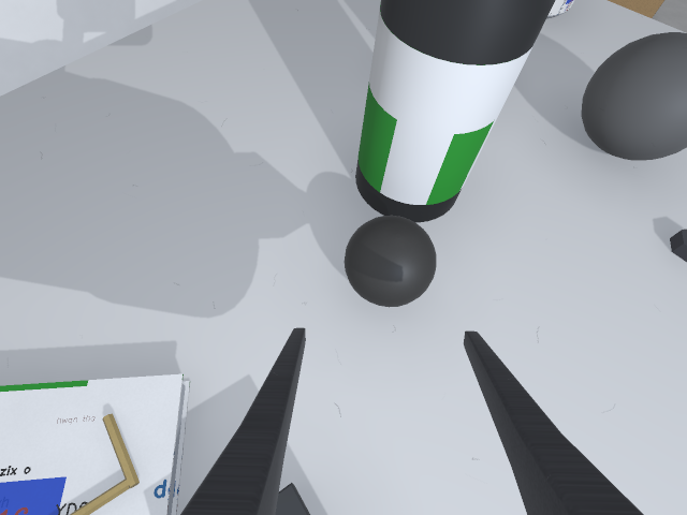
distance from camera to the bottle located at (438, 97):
147 mm.
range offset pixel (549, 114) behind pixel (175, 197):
58 mm.
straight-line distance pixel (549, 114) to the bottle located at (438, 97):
162 mm.
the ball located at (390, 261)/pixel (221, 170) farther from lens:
Pixel (221, 170).
